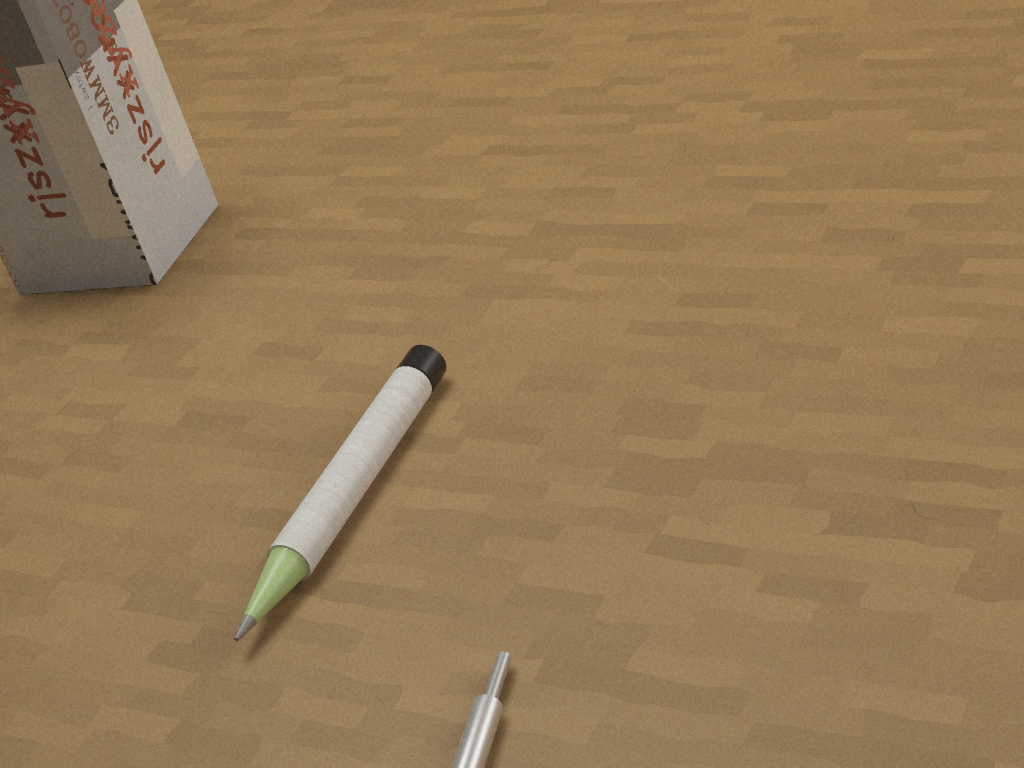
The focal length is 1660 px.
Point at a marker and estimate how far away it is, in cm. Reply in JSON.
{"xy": [344, 481], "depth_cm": 50.9}
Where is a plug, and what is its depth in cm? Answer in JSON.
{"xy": [483, 719], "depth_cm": 41.9}
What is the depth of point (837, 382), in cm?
50.9
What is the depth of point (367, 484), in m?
0.517
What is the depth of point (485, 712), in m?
0.420
